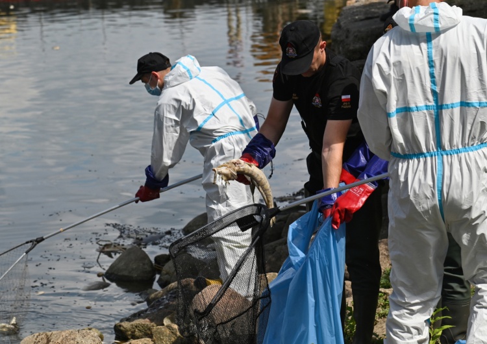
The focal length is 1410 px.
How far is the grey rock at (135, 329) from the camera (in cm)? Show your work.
Endpoints: (113, 329), (156, 325)
Real span ≈ 35.0 cm
Span in the image = √((156 − 113)² + (329 − 325)²) = 43 px
Distance from the camera = focal length × real span / span in the image = 1410 × 35.0 / 43 = 1147.7 cm
